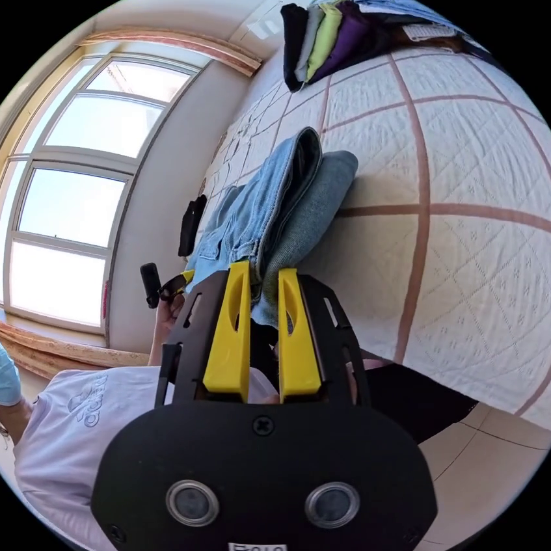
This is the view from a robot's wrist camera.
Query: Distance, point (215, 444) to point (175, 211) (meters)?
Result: 1.268
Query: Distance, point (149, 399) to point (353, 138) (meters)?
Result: 0.472
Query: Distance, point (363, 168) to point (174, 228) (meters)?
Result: 1.161
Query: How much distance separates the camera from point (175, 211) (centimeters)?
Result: 103.8
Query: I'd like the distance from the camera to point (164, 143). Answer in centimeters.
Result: 91.9
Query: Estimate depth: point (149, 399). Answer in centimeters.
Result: 19.1
